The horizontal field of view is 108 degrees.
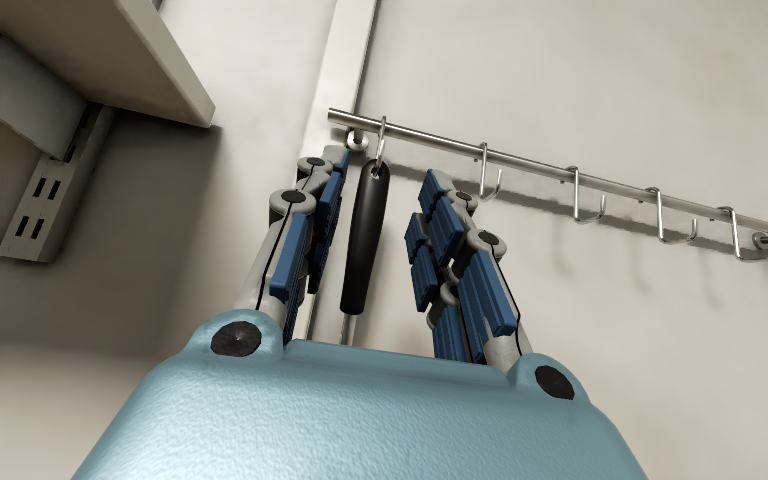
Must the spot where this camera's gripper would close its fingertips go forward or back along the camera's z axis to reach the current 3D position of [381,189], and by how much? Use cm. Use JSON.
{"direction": "forward", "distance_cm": 7.4}

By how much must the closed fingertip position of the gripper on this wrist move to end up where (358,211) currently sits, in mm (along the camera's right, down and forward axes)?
(-17, -8, 67)

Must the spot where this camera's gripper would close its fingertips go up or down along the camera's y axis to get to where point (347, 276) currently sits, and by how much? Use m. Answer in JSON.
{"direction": "down", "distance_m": 0.040}

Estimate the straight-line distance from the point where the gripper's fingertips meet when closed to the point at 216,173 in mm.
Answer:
198

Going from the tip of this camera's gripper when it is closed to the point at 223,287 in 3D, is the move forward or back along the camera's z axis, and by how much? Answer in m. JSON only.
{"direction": "forward", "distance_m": 0.098}

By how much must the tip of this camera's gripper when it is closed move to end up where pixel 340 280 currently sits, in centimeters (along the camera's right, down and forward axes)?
(-3.9, 5.1, 11.8)

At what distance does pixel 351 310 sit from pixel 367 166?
4.40 inches

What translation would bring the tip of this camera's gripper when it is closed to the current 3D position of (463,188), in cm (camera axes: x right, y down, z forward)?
(8.9, -4.3, 16.0)

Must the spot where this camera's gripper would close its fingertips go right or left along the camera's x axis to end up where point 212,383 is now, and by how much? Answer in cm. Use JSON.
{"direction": "left", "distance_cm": 2.3}

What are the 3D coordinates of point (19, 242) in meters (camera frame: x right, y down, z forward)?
(-0.275, 0.002, 0.214)

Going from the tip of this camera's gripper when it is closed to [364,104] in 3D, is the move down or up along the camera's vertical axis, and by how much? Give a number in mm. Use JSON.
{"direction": "up", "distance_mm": 132}

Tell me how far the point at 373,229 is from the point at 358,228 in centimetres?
1.1

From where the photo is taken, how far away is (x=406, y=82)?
1.048ft

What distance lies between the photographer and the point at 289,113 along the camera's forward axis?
0.942ft

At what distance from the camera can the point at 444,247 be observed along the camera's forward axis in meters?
0.110

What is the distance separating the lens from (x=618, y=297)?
319 mm

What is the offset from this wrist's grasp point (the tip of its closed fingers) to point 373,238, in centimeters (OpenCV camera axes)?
(-0.6, 1.2, 6.5)

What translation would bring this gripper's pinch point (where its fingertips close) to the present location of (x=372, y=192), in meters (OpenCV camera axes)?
(-0.007, -0.023, 0.071)

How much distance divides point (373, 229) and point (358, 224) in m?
0.012

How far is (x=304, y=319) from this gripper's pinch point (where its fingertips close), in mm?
134
